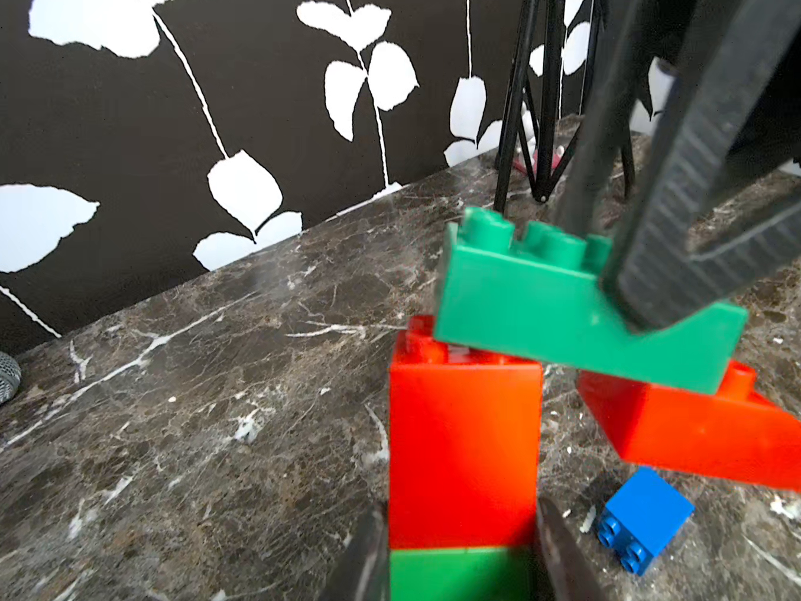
Query: If a sonar at the camera pinged, whose echo would come back last, the small blue brick at (648, 510) or the green brick at (522, 303)?
Result: The small blue brick.
Query: Moving at the same steady speed straight from the camera, which could the gripper reach last, the small blue brick at (648, 510) or the green brick at (522, 303)?
Result: The small blue brick.
Query: Sweeping the small blue brick at (648, 510) closer to the green brick at (522, 303): fingers go on which side of the small blue brick at (648, 510), right or left, in the camera view?
Result: Right.
Query: If I flick the small blue brick at (648, 510) sideways toward whichever left-or-right border of the image is farthest, does it go right or left?
Result: Left.
Query: Does a leftward nudge carry the green brick at (522, 303) away from the centre or toward the centre of the image?
Result: Toward the centre.
